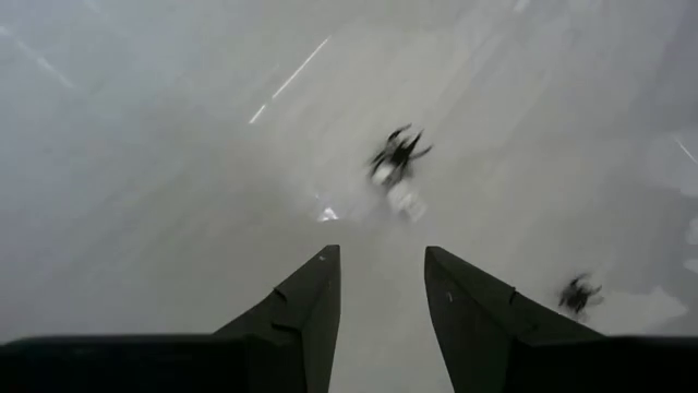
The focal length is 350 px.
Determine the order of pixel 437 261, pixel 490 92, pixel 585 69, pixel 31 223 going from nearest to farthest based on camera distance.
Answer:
pixel 437 261
pixel 31 223
pixel 490 92
pixel 585 69

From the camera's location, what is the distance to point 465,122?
21.0 cm

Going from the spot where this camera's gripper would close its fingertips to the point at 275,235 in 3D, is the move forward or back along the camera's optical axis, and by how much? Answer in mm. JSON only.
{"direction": "forward", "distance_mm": 70}

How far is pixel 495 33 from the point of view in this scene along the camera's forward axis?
218 mm

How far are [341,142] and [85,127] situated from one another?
0.12 m

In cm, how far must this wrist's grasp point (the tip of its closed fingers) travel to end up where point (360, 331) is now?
9.6

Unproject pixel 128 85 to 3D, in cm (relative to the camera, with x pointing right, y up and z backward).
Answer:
(-10.4, 5.3, -16.2)

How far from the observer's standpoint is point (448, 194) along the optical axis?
20.6 centimetres

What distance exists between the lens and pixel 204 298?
17.0 centimetres

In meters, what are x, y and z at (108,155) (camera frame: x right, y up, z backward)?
(-0.111, 0.020, -0.159)

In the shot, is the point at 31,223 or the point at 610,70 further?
the point at 610,70

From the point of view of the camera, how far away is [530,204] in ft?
0.73

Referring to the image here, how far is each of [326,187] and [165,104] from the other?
0.285 ft

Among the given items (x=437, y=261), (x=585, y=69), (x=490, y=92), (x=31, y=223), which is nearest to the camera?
(x=437, y=261)

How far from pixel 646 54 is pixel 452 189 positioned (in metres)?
0.19

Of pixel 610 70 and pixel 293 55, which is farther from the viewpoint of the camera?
pixel 610 70

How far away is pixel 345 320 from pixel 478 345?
0.414ft

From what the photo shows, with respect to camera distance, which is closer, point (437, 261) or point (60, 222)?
point (437, 261)

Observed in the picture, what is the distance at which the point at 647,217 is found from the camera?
250 millimetres

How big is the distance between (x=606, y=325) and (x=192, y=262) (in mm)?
265

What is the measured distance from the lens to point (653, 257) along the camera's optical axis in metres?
0.25

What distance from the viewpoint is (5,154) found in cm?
14.9

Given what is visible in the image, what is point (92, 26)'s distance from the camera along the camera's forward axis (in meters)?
0.16

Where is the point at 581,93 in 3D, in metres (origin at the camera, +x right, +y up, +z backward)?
(0.155, 0.072, -0.236)

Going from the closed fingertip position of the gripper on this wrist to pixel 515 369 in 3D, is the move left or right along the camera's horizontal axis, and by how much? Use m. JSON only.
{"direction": "right", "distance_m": 0.017}

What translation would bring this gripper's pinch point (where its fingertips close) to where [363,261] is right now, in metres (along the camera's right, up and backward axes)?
(-0.004, -0.014, -0.082)

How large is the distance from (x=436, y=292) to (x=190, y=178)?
0.426ft
